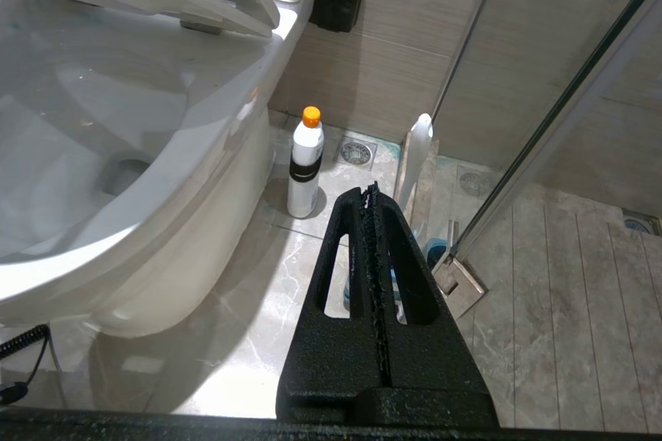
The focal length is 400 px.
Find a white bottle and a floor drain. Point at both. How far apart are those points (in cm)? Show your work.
White bottle: pixel (309, 133), depth ≈ 71.7 cm
Floor drain: pixel (472, 181), depth ≈ 100.5 cm
Gap across the image ≈ 40.8 cm
Depth gap = 100.5 - 71.7 = 28.8 cm
Straight-line distance = sqrt(gap across the image^2 + depth gap^2) = sqrt(40.8^2 + 28.8^2) = 49.9 cm
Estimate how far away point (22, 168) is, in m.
0.559
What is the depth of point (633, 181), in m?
0.926
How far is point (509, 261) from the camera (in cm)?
87.1
